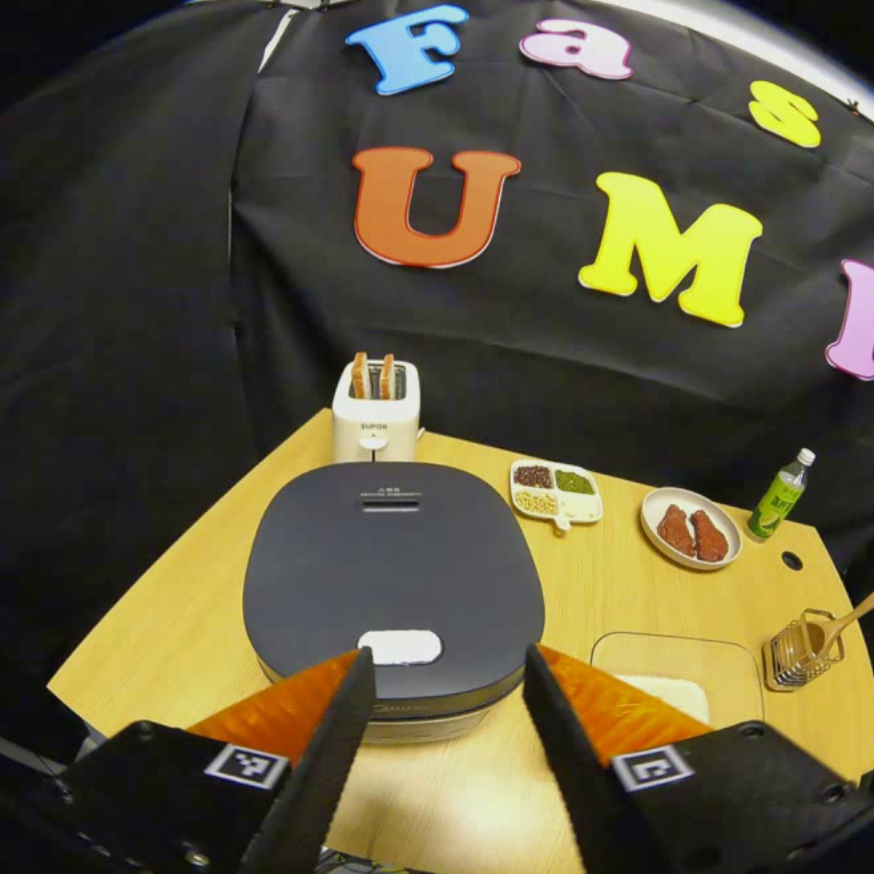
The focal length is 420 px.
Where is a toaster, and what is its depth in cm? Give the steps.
Pixel: (375, 415)
Edge pixels: (331, 408), (419, 406)
Span in the image = √((419 − 331)² + (408 − 406)²) = 88 px
Physical span ≈ 11.3 cm
Distance from the camera = focal length × physical span ÷ span in the image = 420 × 11.3 ÷ 88 = 53.9 cm
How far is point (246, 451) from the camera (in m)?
0.921
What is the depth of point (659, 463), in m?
0.829
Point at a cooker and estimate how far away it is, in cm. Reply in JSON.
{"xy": [394, 582], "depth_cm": 25.6}
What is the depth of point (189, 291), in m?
0.616
